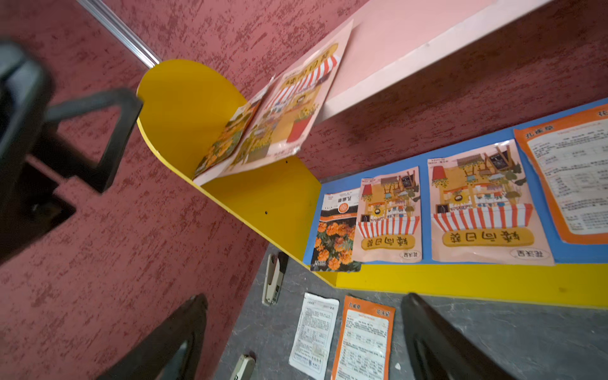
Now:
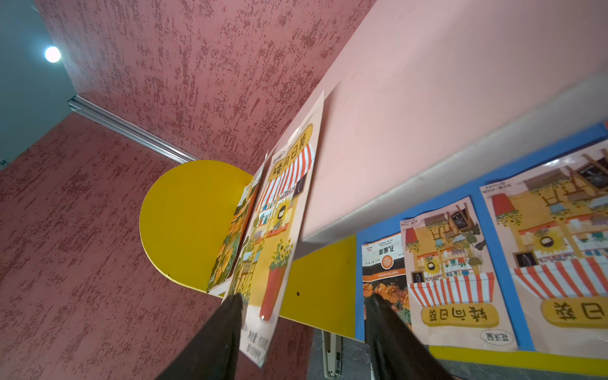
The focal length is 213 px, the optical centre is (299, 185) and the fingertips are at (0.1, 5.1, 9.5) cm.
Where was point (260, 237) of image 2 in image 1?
[275, 118]
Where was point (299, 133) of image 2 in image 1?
[320, 52]
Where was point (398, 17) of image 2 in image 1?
out of view
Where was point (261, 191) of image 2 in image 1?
[268, 99]
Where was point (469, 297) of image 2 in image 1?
[399, 231]
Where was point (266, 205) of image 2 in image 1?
[279, 103]
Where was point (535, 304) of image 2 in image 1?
[439, 235]
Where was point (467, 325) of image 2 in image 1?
[393, 248]
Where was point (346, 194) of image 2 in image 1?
[367, 71]
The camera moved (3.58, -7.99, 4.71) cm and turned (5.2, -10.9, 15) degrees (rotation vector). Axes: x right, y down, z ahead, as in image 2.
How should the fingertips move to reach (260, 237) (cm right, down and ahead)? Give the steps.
Same point in image 1: (275, 118)
Lens distortion: small, but non-square pixels can throw off triangulation
Estimated depth ≈ 17.4 cm
Right of the camera ≈ -3.2 cm
Down from the camera ≈ 3.9 cm
From the fingertips = (right, down, depth) - fingertips = (-3.2, 3.9, 17.4) - (0.1, 5.1, 9.5) = (-3.3, -1.2, 7.9) cm
Between the fingers? no
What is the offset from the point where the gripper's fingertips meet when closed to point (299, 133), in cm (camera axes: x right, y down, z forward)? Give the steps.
Same point in image 1: (320, 52)
Lens distortion: small, but non-square pixels can throw off triangulation
Estimated depth ≈ 20.7 cm
Right of the camera ≈ 0.0 cm
Down from the camera ≈ -4.8 cm
From the fingertips = (right, down, depth) - fingertips = (0.0, -4.8, 20.7) - (0.1, 5.1, 9.5) = (-0.1, -9.9, 11.2) cm
Between the fingers? no
